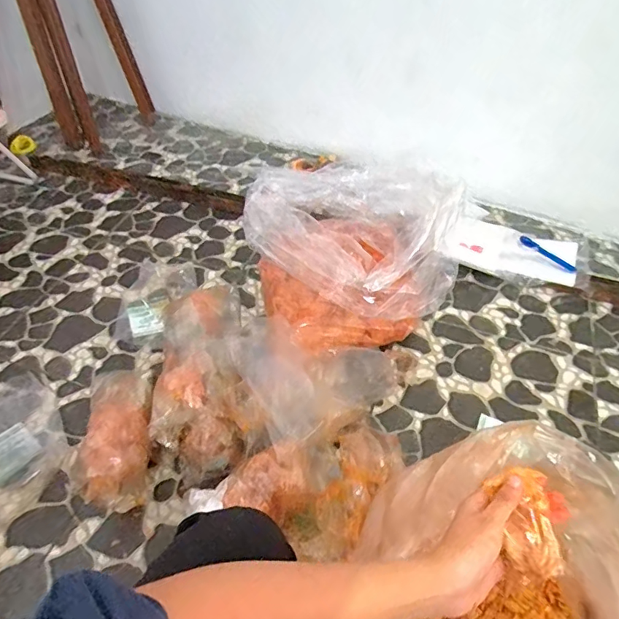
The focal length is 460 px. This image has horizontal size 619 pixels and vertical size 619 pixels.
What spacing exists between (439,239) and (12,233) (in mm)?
1029

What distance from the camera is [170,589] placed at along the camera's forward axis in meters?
0.305

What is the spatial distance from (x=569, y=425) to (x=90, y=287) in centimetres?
103.1

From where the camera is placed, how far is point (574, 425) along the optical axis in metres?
0.829

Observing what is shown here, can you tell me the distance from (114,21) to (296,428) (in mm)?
1239

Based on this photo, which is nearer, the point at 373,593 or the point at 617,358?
the point at 373,593

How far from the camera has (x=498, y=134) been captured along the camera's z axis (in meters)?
1.231

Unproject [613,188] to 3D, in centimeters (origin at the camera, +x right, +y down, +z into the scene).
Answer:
(73.9, -29.4, 112.5)

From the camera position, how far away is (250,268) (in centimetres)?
112.4

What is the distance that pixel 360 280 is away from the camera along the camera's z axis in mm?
751

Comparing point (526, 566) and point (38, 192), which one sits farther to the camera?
point (38, 192)

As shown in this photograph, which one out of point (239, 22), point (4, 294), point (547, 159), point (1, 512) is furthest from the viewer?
point (239, 22)

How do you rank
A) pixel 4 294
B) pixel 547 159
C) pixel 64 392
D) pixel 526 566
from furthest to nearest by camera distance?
pixel 547 159 > pixel 4 294 > pixel 64 392 > pixel 526 566

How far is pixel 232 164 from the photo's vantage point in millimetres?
1408

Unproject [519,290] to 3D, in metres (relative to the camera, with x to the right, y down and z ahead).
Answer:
(0.481, -0.043, 1.061)

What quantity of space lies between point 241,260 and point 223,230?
0.117 metres

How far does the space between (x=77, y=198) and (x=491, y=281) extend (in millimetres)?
1094

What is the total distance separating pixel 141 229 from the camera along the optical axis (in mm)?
1208

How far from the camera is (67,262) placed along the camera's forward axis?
3.614ft

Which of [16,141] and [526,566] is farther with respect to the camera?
[16,141]

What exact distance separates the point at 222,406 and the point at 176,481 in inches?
5.95

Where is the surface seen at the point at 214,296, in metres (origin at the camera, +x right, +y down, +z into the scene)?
(-0.187, -0.025, 0.907)

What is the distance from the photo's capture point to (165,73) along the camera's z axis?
1441 mm
